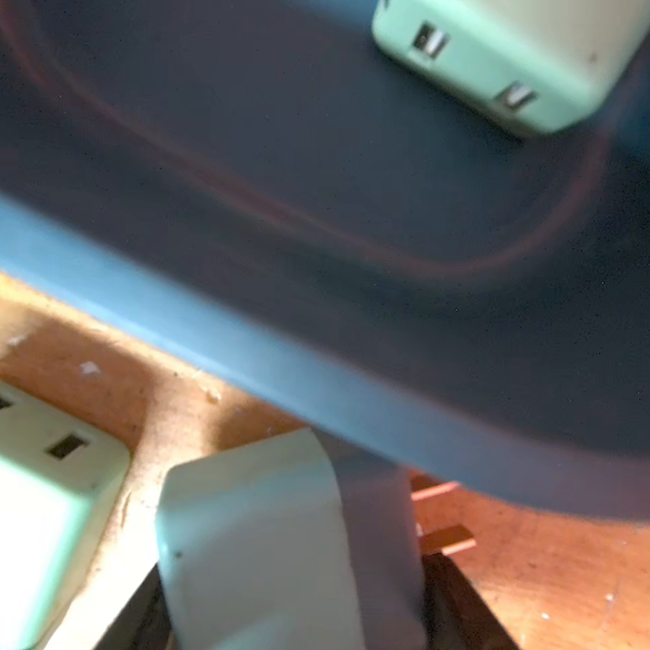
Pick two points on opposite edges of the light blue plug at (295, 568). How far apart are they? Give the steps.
Physical size ≈ 4.5 cm
Opposite edges: (166, 603), (418, 536)
Size in pixels = √((418 − 166)² + (603 − 536)²) = 261 px
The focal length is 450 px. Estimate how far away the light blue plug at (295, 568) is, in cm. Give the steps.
Depth = focal length × physical size / size in pixels = 450 × 4.5 / 261 = 7.8 cm
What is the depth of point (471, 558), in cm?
11.0
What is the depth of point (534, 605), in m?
0.111
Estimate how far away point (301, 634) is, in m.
0.077
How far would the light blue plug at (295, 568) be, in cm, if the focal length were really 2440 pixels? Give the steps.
Depth = focal length × physical size / size in pixels = 2440 × 4.5 / 261 = 42.1 cm
